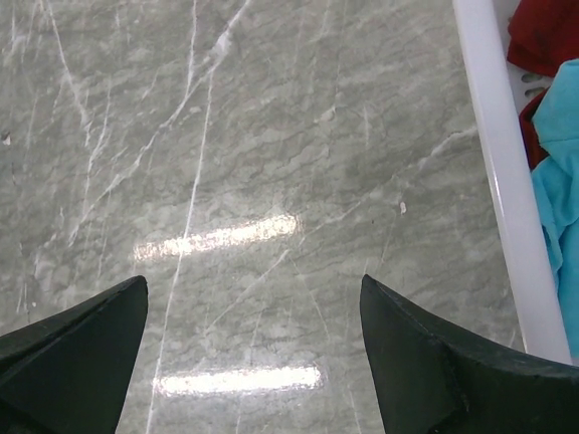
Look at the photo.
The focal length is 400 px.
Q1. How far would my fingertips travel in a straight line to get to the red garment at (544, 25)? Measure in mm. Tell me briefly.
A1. About 223 mm from the red garment at (544, 25).

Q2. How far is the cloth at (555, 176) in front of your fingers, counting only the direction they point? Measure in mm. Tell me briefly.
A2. Still 74 mm.

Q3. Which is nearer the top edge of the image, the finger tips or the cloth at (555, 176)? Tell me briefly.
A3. The cloth at (555, 176) is nearer the top of the image than the finger tips.

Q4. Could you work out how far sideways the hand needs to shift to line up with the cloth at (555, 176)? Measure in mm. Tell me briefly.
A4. 154 mm to the right.

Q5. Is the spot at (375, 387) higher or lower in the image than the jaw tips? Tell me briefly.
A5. The spot at (375, 387) is lower in the image.

